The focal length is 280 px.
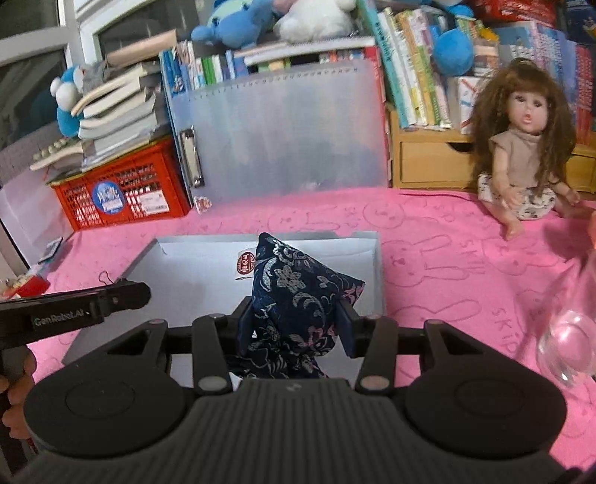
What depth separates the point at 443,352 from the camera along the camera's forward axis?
0.064 m

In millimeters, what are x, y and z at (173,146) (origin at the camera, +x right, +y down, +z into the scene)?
(-217, -162, 443)

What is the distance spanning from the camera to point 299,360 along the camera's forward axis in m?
0.126

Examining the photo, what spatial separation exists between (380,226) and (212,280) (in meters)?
0.223

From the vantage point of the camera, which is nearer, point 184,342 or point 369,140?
point 184,342

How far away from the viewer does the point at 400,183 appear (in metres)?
0.424

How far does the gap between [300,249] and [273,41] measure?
371 millimetres

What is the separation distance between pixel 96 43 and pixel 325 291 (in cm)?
90.6

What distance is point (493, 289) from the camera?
231 millimetres

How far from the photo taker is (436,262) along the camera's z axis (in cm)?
28.1

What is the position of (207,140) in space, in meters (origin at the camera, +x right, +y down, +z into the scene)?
(-0.140, -0.155, 0.409)

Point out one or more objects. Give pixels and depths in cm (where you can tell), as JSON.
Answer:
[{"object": "doll", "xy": [521, 149], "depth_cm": 27.8}, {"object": "dark blue brocade pouch", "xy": [294, 294], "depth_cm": 13.6}, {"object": "glass mug", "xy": [570, 335]}]

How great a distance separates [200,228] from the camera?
437 mm

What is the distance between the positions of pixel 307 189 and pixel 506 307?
33.1 cm

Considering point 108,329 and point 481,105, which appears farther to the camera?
point 481,105

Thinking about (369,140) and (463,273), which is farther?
(369,140)

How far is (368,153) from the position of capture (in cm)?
39.9

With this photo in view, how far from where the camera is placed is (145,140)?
39.0cm
